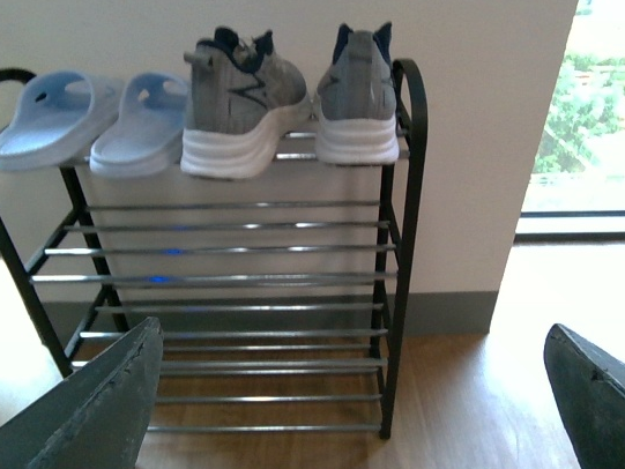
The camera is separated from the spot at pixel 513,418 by 77.4 centimeters.
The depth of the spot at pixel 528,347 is 90.4 centimeters.
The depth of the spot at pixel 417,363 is 87.5 centimeters.
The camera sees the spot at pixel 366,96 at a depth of 41.3 centimeters.
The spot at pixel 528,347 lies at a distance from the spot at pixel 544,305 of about 14.8 centimeters.
